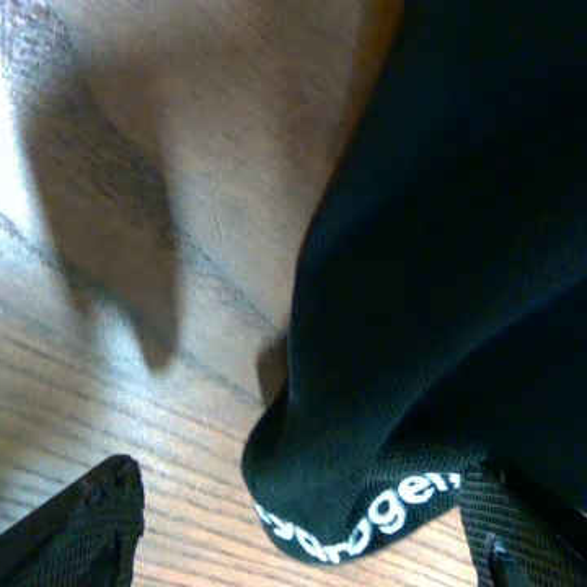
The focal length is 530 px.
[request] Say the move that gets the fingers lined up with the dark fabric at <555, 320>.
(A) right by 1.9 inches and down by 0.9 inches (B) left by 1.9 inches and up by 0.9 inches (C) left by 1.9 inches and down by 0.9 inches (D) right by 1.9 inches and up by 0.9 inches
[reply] D
